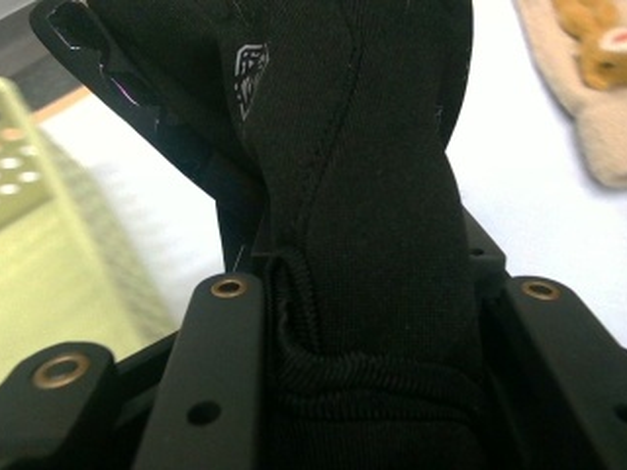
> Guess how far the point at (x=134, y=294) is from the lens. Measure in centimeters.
About 21.0 centimeters.
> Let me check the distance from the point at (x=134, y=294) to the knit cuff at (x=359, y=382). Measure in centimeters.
About 17.3 centimeters.
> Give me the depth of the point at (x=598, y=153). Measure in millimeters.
About 239 millimeters.
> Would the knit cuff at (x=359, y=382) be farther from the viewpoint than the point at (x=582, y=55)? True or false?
False.
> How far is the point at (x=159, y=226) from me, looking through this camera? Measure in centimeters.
About 27.8 centimeters.
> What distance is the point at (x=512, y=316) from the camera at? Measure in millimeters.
About 70 millimeters.
